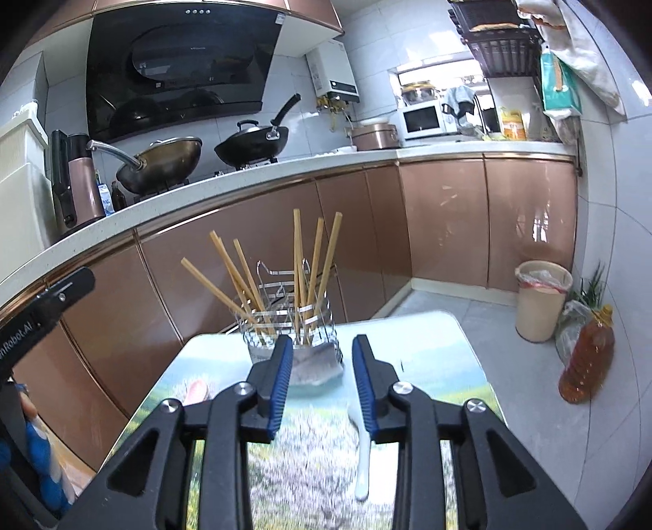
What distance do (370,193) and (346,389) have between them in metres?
0.839

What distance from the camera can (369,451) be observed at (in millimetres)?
231

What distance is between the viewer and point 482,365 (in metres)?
0.772

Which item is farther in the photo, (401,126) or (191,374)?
(401,126)

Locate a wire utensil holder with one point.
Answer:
(291,326)

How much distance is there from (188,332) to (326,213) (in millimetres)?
560

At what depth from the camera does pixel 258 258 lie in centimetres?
66.1

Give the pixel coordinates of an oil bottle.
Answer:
[587, 359]

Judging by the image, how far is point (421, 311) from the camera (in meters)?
1.190

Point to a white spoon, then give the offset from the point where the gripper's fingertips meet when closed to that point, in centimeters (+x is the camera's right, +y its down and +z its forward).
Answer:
[362, 465], offset (4.3, 17.3, 8.5)

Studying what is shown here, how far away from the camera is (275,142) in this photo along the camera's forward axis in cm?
84.0

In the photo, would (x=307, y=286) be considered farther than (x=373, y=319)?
No

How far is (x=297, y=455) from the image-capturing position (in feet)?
0.801

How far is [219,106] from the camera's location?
2.988 ft

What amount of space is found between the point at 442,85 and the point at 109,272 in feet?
6.523

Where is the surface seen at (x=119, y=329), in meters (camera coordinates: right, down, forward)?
(-0.452, 0.121, 0.412)

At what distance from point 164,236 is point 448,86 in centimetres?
184.4

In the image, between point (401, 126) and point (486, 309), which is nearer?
point (486, 309)

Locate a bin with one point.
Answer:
(542, 301)

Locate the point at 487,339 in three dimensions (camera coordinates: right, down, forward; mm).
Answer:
(706, 276, 876)

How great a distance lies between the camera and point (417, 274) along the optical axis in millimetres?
1341
